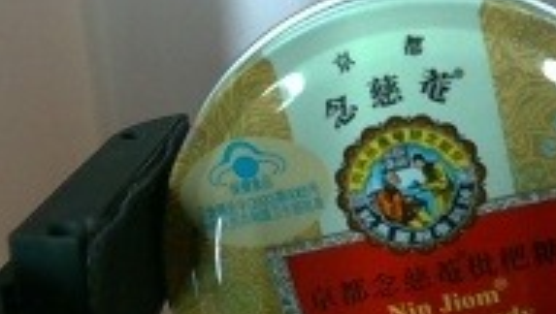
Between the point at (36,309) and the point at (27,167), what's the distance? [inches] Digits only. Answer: 4.5
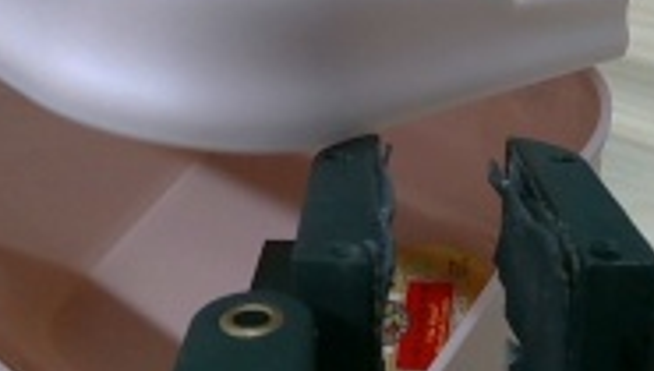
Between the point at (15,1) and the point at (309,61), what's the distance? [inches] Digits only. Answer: 2.1
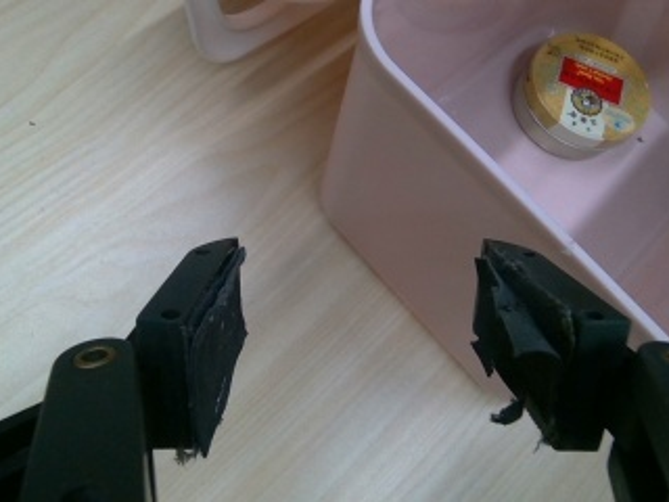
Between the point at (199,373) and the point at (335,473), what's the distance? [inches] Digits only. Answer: 6.1
